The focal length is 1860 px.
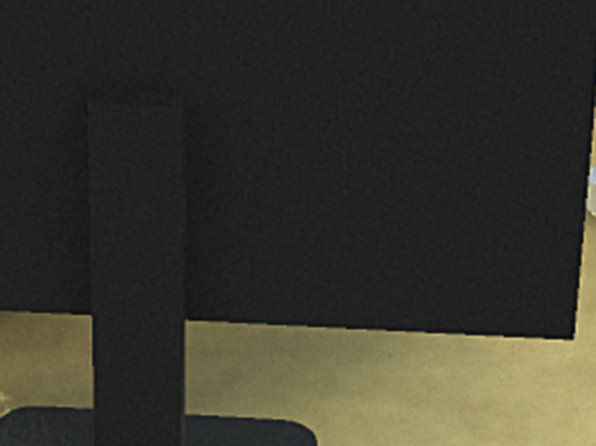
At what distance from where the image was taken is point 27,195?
44.61 inches

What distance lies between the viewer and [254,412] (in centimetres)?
131.5

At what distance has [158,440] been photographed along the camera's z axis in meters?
1.168

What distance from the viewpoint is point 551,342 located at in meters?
1.424

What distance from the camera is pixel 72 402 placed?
1320mm

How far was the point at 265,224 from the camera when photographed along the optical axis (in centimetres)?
113.2

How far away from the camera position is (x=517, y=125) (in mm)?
1098

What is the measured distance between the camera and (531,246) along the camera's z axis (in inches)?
44.44
